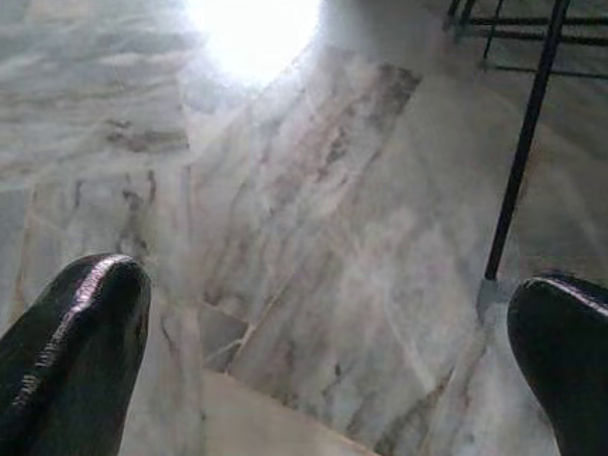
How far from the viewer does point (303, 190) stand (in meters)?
1.069

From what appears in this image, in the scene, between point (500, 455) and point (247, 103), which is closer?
point (500, 455)

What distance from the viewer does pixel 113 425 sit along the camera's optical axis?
0.278 ft

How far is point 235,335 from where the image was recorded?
875mm

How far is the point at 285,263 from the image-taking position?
3.153 ft

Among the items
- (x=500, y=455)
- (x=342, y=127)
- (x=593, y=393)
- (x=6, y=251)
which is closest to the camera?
(x=593, y=393)

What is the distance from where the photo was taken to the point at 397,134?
46.18 inches

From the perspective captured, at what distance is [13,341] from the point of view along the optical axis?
6.9cm

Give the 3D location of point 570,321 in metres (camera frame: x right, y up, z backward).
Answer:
(0.040, -0.014, -0.085)

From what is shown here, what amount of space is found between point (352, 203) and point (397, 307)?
229mm

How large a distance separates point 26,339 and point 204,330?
83.2 centimetres

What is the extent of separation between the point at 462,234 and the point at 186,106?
627 mm

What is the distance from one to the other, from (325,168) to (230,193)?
190mm

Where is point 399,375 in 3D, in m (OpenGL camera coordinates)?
(0.140, -0.217, -0.835)

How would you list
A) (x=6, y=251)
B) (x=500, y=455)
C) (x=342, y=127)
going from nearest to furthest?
(x=500, y=455)
(x=6, y=251)
(x=342, y=127)

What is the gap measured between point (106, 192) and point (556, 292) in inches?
41.55

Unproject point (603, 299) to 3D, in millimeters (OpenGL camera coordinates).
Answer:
(43, -10, -82)

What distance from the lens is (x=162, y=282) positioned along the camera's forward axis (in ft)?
3.066

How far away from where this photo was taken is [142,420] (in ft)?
2.588

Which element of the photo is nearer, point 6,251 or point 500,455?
point 500,455

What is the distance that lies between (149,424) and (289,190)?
0.482 m

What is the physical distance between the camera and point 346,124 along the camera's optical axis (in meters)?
1.191

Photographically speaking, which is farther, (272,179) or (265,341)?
(272,179)
